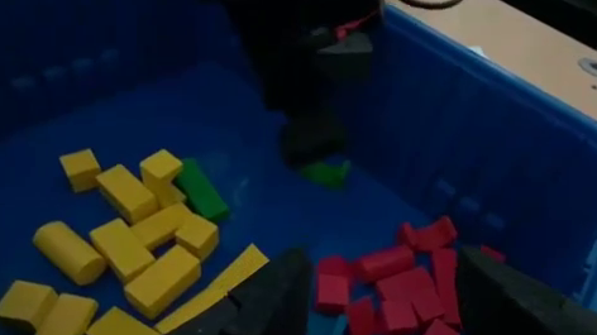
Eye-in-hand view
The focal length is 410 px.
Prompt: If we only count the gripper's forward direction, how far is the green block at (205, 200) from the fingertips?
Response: The gripper's remaining advance to be level with the green block at (205, 200) is 31.4 cm.

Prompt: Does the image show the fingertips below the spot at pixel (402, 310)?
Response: No.

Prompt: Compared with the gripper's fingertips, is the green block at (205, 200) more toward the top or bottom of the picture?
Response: The green block at (205, 200) is nearer the top of the picture than the gripper's fingertips.

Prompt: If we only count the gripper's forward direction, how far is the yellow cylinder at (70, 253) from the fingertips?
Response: The gripper's remaining advance to be level with the yellow cylinder at (70, 253) is 22.1 cm.

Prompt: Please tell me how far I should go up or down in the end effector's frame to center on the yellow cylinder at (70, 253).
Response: In gripper coordinates, the vertical correction needed to align with the yellow cylinder at (70, 253) is 11.9 cm down.

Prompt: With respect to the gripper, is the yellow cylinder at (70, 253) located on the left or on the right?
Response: In the photo, the yellow cylinder at (70, 253) is found to the left of the gripper.

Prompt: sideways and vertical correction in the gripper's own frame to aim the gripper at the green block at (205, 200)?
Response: To center the green block at (205, 200) on the tool axis, the gripper moves 15.8 cm left and 10.6 cm down.

